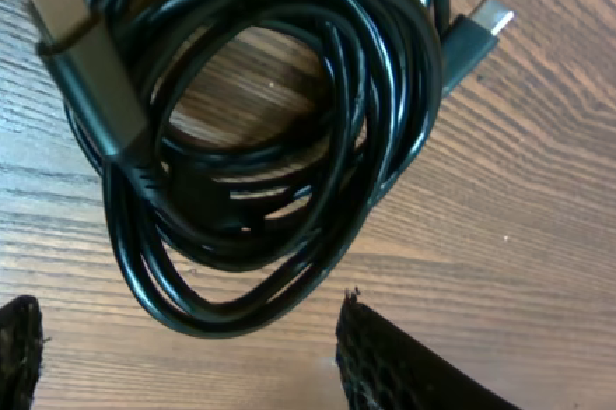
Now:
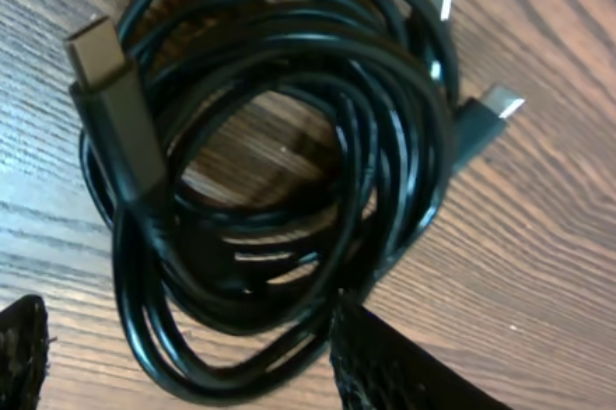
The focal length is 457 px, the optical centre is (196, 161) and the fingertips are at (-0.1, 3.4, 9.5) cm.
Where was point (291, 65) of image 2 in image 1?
out of view
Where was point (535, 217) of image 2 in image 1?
[528, 130]
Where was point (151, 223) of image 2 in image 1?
[139, 174]
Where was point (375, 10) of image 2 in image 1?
out of view
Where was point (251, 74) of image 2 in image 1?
[230, 12]
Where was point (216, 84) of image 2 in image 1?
[194, 25]
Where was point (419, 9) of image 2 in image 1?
out of view
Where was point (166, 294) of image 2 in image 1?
[163, 239]
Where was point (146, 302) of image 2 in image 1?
[143, 250]
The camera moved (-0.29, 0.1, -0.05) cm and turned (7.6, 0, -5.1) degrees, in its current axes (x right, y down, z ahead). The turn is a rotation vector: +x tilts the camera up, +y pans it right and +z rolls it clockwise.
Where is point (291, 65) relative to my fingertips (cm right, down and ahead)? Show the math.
In image 1: out of view, so can't triangulate
Estimated depth ≈ 10.6 cm
Right of the camera = (x − centre x) × depth / focal length = (291 − 196) × 10.6 / 457 = 2.2 cm
Down from the camera = (y − centre y) × depth / focal length = (65 − 161) × 10.6 / 457 = -2.2 cm
Offset = (right, down, depth) − fingertips = (2.2, -2.2, 10.6) − (-0.1, 3.4, 9.5) = (2.3, -5.6, 1.1) cm
Is that point where the fingertips would close? no
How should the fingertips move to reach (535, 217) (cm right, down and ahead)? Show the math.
In image 1: (528, 130)
Lens distortion: small
With the camera's turn undone = (528, 130) rotated by (-7.6, 0, 5.1) degrees = (528, 220)
Shift in x = 528 − 535 = -7 px, too small to triangulate
Estimated depth ≈ 17.6 cm
Right of the camera ≈ 13.3 cm
Down from the camera ≈ 2.2 cm
Offset = (right, down, depth) − fingertips = (13.3, 2.2, 17.6) − (-0.1, 3.4, 9.5) = (13.4, -1.2, 8.1) cm
Is that point where the fingertips would close? no
